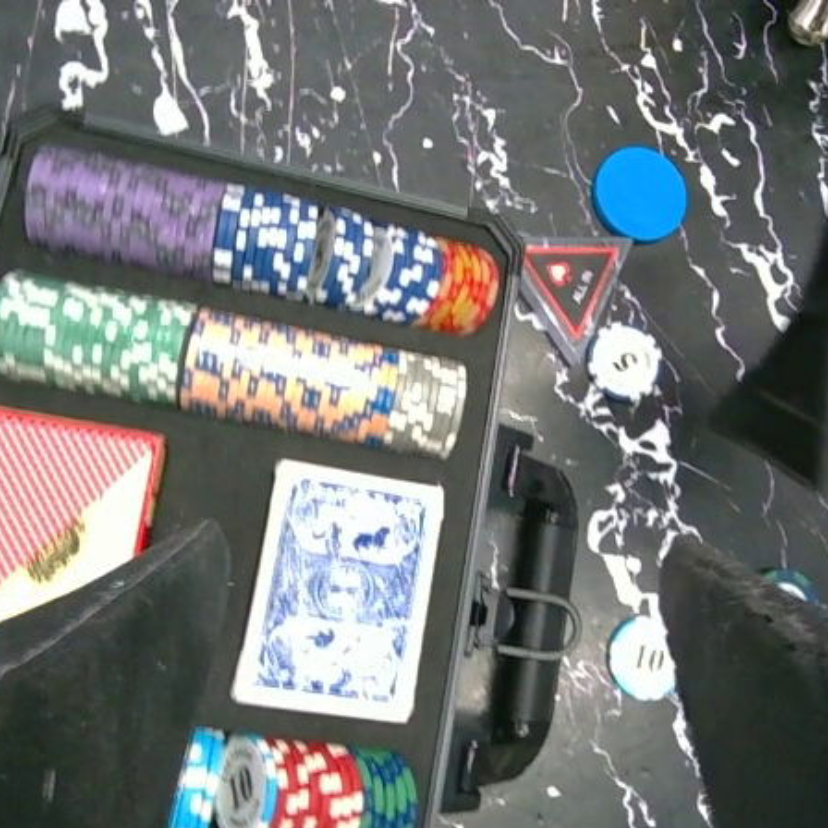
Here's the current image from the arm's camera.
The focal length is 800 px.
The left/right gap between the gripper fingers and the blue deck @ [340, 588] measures 39 millimetres to the left.
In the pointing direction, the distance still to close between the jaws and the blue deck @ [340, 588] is 71 millimetres.
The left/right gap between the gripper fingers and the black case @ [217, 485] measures 85 millimetres to the left.
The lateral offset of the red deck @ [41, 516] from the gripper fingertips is 142 millimetres to the left.
